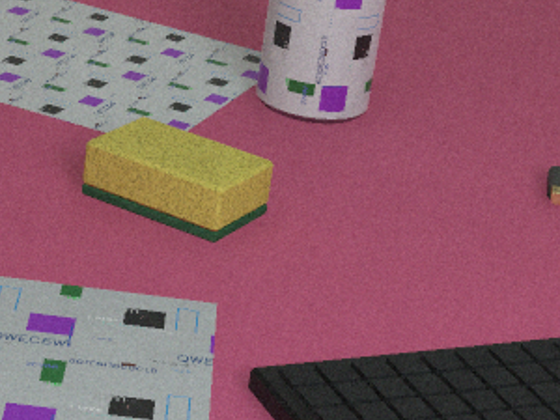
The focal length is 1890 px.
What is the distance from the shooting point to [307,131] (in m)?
1.206

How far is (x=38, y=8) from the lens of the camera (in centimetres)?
135.3

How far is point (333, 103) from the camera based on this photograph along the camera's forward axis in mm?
1214

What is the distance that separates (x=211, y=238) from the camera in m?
1.031

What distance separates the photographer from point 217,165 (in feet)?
3.441

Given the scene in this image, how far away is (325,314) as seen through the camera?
97.2 centimetres

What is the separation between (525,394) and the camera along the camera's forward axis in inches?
34.88

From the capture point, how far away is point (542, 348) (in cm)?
93.3

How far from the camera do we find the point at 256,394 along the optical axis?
877 mm
